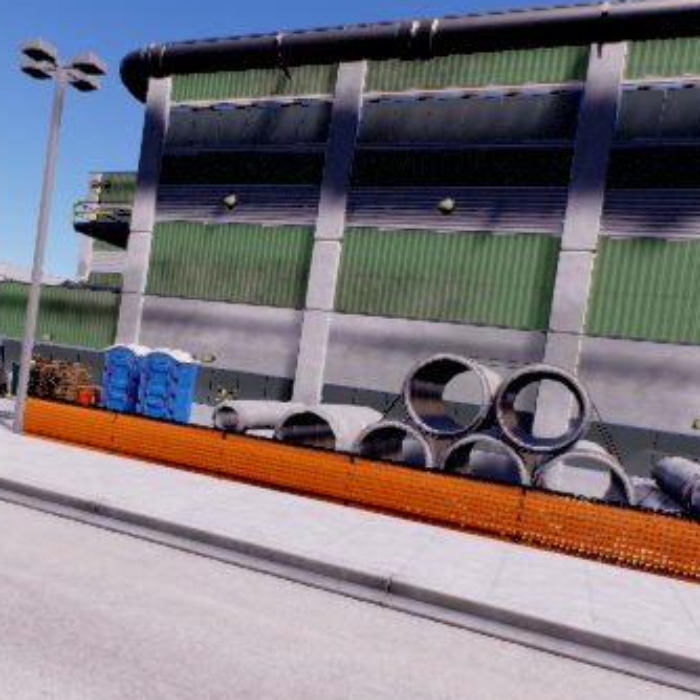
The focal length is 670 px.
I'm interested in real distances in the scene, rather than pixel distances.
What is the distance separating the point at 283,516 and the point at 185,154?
18777 millimetres

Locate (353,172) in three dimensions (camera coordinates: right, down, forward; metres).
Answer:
(-0.07, -6.18, 24.38)

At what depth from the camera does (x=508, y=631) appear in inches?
334

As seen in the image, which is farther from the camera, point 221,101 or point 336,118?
point 221,101

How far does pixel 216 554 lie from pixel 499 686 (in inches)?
170

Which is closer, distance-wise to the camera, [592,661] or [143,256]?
[592,661]

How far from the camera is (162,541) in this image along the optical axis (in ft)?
31.9

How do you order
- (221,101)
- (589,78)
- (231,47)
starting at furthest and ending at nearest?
(221,101) → (231,47) → (589,78)

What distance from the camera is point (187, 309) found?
25.8 meters

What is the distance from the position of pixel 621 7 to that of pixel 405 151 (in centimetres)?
699

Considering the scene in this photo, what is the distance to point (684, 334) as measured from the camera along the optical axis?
2118 cm

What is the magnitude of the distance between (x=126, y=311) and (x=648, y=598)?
21391mm

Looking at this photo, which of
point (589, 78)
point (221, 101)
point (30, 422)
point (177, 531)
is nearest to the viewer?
point (177, 531)

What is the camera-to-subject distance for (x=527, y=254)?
74.0ft

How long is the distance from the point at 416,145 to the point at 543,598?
17.6 metres

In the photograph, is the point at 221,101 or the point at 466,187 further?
the point at 221,101

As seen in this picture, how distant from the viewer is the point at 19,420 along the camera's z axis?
16681mm

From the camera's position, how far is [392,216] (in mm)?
23847

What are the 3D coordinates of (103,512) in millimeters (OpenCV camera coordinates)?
(-4107, 2700, 10500)

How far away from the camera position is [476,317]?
2279cm

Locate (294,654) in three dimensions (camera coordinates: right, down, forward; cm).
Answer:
(-59, 314, 670)

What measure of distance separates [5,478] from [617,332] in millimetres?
17683

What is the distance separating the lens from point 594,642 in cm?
844
